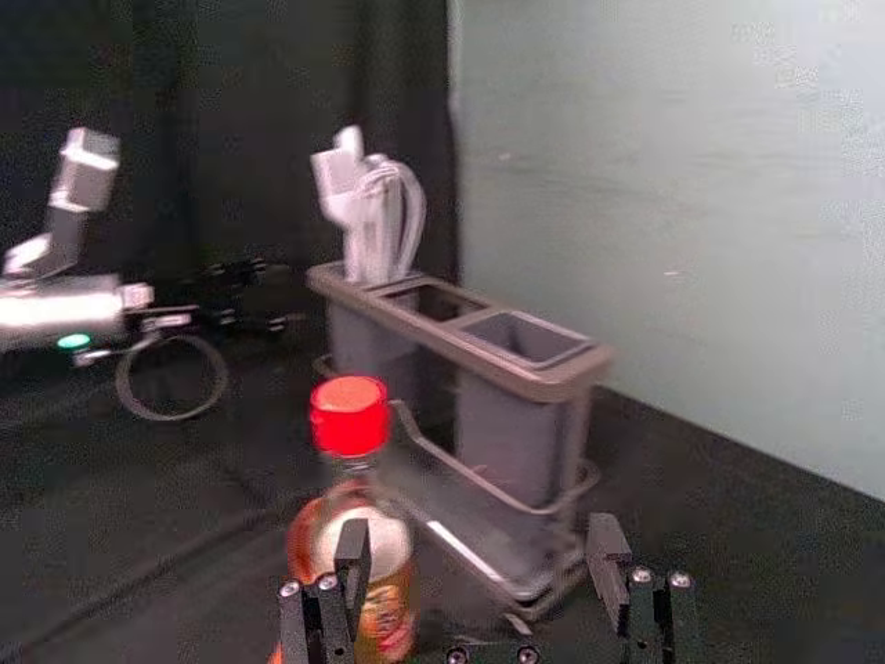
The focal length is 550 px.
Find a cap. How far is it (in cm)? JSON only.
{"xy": [349, 407], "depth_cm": 21.5}
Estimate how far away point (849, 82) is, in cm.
59.1
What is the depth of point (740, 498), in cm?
42.6
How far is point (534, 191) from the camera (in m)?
0.932
